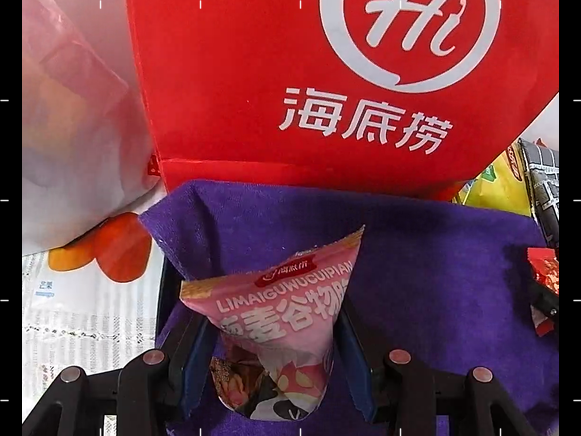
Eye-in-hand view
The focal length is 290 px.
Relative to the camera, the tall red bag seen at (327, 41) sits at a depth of 100 millimeters.
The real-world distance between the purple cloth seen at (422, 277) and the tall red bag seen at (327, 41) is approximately 170 millimeters.
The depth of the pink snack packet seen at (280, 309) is 90 millimeters.
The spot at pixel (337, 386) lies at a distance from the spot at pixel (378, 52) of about 173 millimeters.
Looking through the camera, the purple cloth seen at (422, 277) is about 196 millimeters away.
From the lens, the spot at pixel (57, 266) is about 147 millimeters away.
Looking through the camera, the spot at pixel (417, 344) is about 170 millimeters away.
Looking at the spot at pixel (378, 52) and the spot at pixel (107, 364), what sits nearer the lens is the spot at pixel (378, 52).
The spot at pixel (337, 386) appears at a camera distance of 147 millimeters.
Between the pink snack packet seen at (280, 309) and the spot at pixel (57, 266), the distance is 164 millimeters.
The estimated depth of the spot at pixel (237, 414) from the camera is 129 millimeters.
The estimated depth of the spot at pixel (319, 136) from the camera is 147 millimeters.
